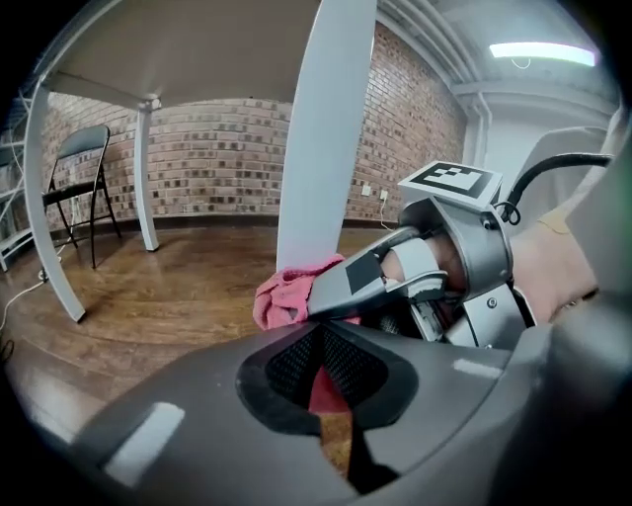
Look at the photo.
> Could you estimate how far pixel [260, 244] is from the camera? Give it in millimeters. Number only.
821
> Can you tell if pixel [194, 314] is more than 100 millimetres away from the camera? (yes/no)
yes
> How far away does pixel [295, 292] sit from the point where this was shot? Give it in millimeters. Number only.
118
> Quick check: how far is pixel [260, 244] from pixel [340, 360]? Give it in millimeters. Number only.
833
